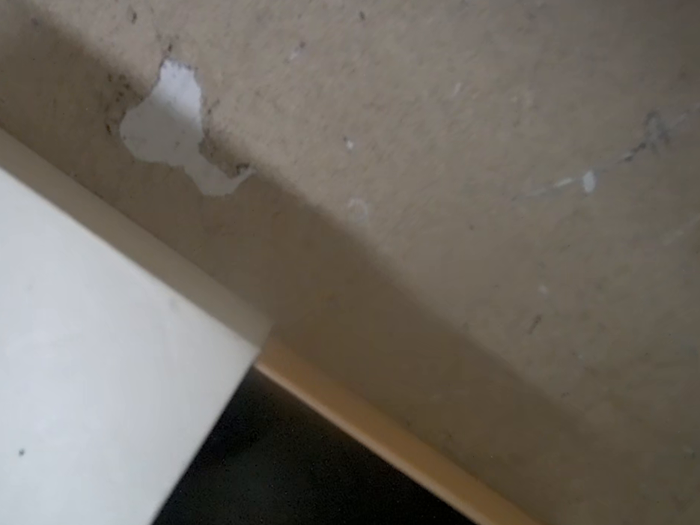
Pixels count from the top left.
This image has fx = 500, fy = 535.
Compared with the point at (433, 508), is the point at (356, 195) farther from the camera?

yes

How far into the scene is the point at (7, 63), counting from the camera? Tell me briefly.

The camera is 4.2 inches from the point at (7, 63).

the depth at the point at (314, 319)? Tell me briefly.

Roughly 4.4 inches.

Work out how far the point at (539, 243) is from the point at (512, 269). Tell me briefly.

The distance is about 0.3 inches.

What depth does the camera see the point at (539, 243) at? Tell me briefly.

The camera is 4.6 inches from the point at (539, 243).

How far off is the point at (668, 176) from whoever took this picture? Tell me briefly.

It's roughly 4.7 inches from the lens.

